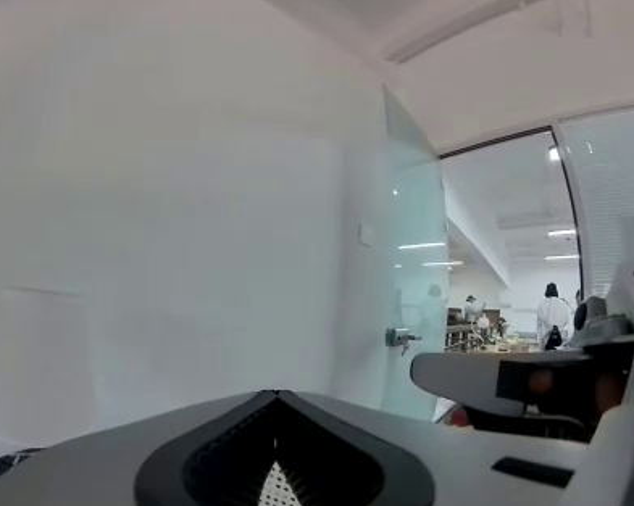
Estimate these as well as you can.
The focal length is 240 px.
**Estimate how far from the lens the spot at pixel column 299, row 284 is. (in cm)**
84.6 centimetres.

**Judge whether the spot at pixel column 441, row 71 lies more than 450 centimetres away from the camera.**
No.

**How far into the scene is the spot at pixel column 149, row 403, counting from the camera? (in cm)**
45.4 centimetres.

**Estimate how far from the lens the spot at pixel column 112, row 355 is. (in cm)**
41.8 centimetres.

